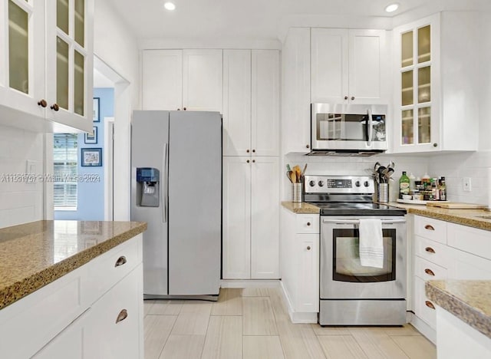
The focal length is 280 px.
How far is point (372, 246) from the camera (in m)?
2.17
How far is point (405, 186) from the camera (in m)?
2.84
